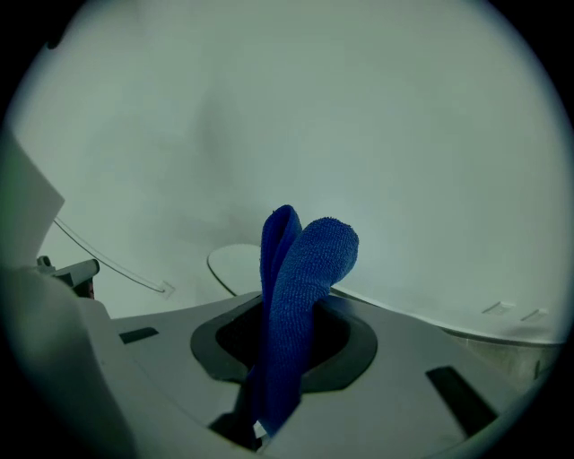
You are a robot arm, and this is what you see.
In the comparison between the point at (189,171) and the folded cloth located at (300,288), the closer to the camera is the folded cloth located at (300,288).
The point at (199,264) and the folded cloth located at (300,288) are 818 mm apart.
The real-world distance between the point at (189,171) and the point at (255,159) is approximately 337 mm.
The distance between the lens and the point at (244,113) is 291 mm.
